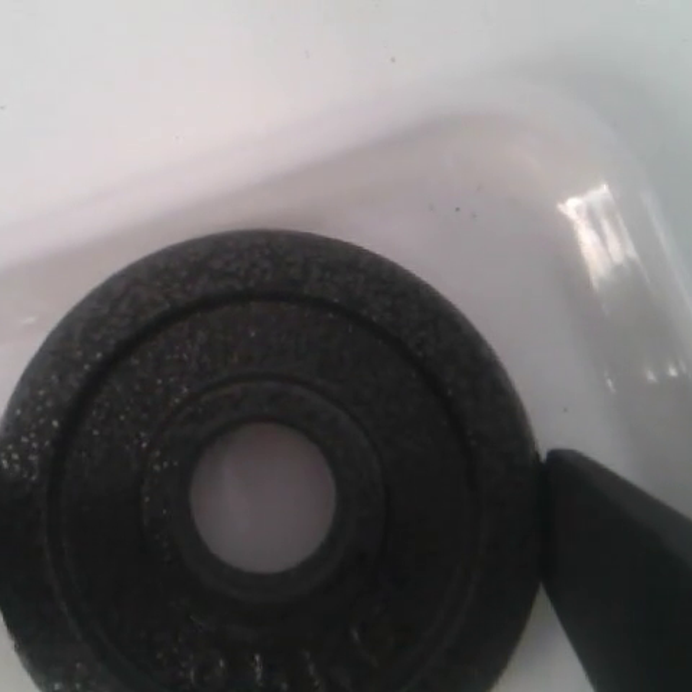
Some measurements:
how far ahead of the gripper tips is the white tray at (470, 189) along its axis
(1) 0.079 m (2) 0.039 m
(2)
By how much should the gripper move forward to bring its tips level with the black plate at (261, 476)?
0.010 m
Left or right of the gripper: the white tray at (470, 189)?
(1) right (2) left
(1)
